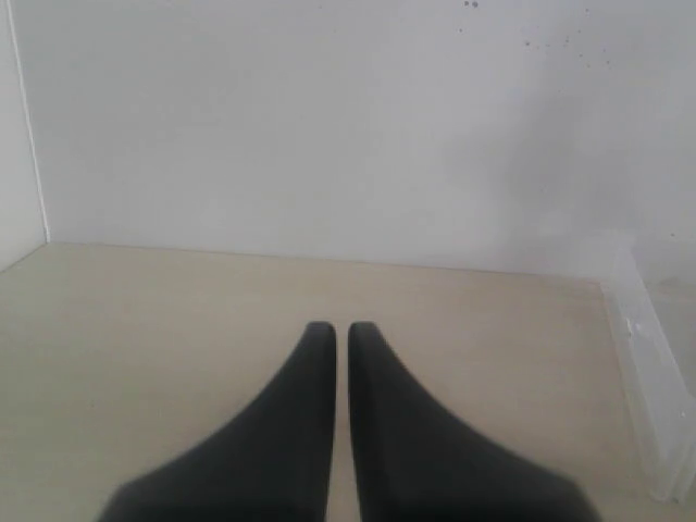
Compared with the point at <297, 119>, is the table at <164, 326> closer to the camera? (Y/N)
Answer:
Y
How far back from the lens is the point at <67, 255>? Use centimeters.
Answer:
Roughly 65.8 cm.
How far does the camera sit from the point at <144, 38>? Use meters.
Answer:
Its depth is about 0.577 m.
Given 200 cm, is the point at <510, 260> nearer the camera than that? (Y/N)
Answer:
Y
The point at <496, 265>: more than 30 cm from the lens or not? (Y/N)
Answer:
Y
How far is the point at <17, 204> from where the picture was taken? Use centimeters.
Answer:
That's 63.7 cm.
